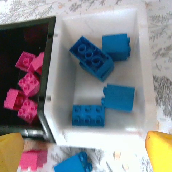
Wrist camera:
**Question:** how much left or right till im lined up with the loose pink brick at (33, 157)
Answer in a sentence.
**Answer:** Taken left-right from the claw, the loose pink brick at (33, 157) is located 72 mm left.

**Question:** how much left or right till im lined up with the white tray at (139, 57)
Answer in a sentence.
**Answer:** Taken left-right from the claw, the white tray at (139, 57) is located 67 mm right.

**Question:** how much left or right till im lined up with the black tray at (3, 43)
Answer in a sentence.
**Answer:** Taken left-right from the claw, the black tray at (3, 43) is located 139 mm left.

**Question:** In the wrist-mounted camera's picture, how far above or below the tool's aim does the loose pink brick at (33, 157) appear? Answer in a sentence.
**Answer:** The vertical component of the loose pink brick at (33, 157)'s offset from the gripper axis, in the wrist image, is 107 mm down.

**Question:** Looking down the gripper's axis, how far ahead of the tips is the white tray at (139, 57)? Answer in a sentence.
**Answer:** Along the tool axis, the white tray at (139, 57) sits beyond the tool tip by 96 mm.

